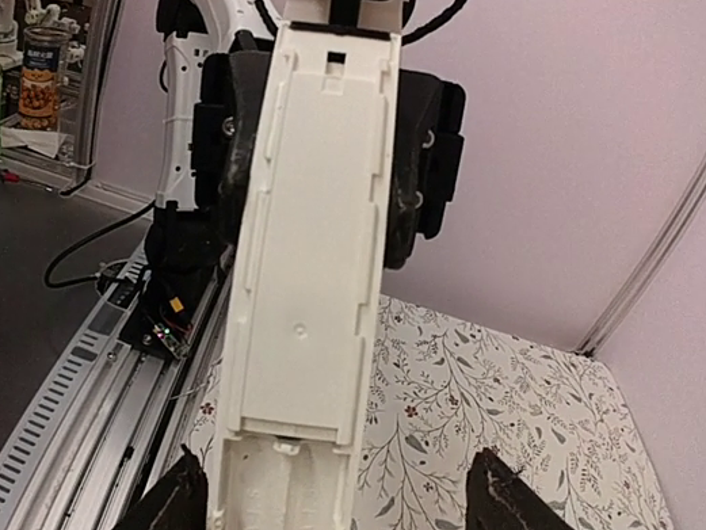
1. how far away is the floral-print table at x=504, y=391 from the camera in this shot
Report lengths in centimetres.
It's 65.8 cm away.
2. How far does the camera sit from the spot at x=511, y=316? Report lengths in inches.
It's 33.4 in away.
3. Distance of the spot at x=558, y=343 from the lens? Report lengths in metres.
It's roughly 0.889 m from the lens.
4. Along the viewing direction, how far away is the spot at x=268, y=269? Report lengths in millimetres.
The spot at x=268, y=269 sits about 82 mm away.
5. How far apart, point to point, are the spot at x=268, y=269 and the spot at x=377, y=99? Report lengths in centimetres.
approx 4.1 cm
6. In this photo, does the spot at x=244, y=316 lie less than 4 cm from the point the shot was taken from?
nope
